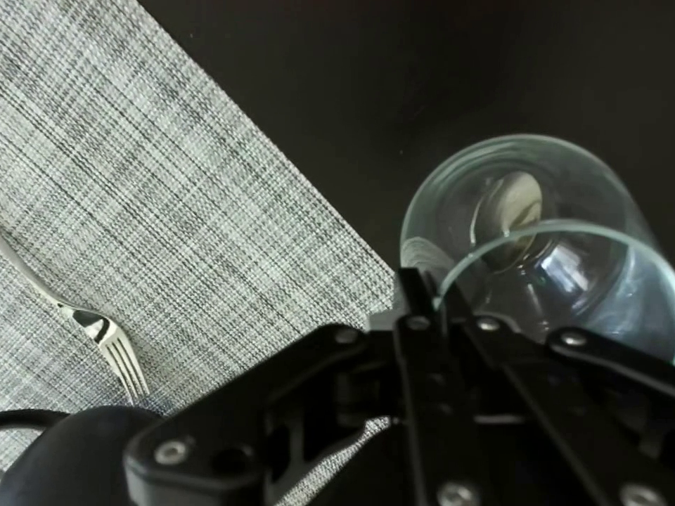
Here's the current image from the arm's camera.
The distance between the lens and pixel (372, 221) is 0.254 m.
From the look of it, pixel (398, 480) is 0.083 m from the camera.
Depth-wise, of pixel (114, 52) and pixel (174, 417), the nearer is pixel (174, 417).
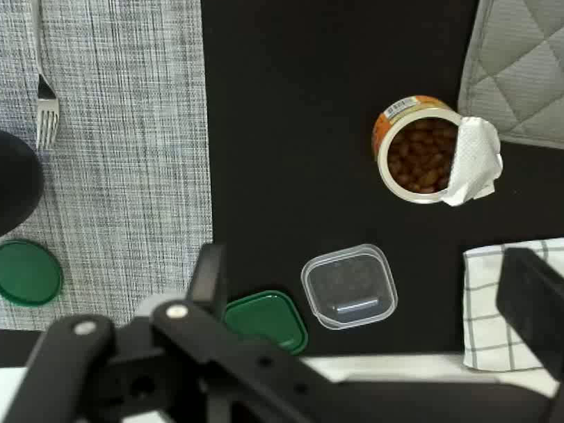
The distance between the lens and the round green lid at (25, 273) is 0.583 m.
From the look of it, pixel (310, 190) is 0.525 m from the camera.
Depth-wise, of pixel (52, 169) and pixel (252, 373), the nearer is pixel (252, 373).
